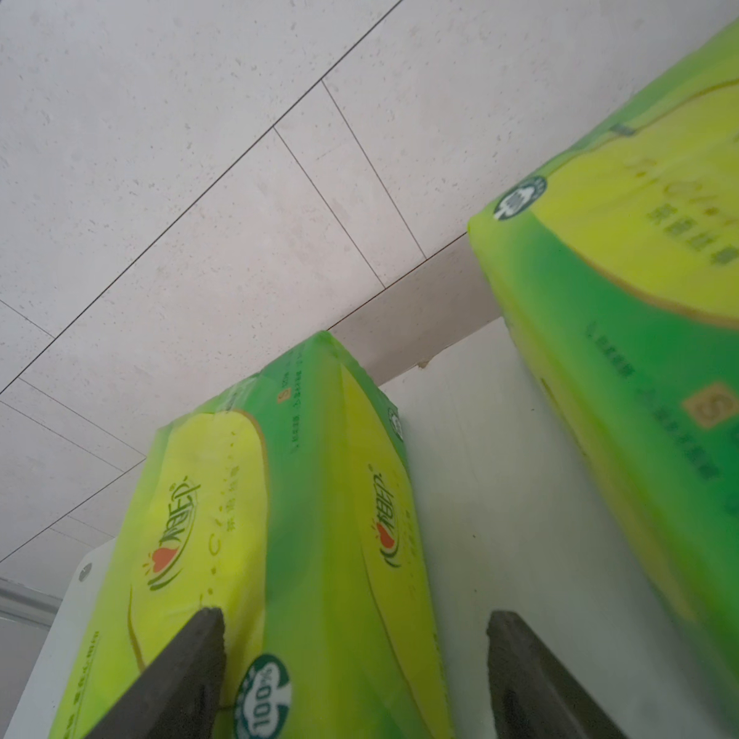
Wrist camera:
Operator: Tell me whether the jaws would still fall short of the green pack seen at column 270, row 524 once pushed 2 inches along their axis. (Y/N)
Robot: N
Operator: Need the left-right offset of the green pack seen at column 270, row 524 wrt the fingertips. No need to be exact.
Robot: My estimate is 0.02 metres left.
